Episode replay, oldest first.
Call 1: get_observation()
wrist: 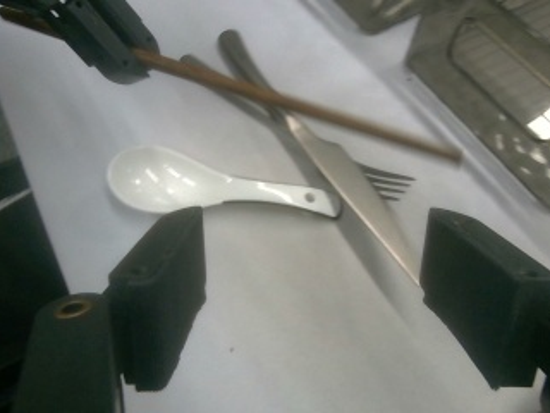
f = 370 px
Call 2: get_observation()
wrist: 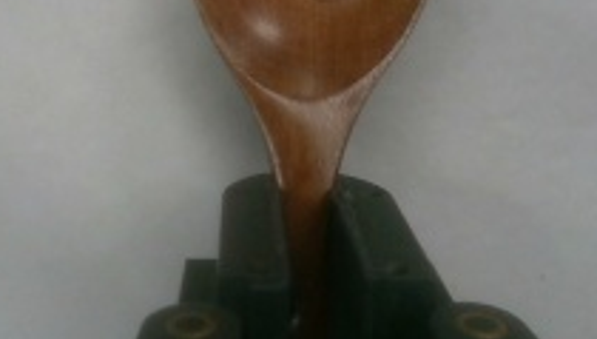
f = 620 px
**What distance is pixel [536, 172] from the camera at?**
12.9 cm

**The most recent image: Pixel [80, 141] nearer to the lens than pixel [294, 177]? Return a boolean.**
false

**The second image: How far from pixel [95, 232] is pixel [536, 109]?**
9.2 cm

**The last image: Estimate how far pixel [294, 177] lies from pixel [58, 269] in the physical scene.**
6.2 cm

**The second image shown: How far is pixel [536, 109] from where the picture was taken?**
13.0 cm

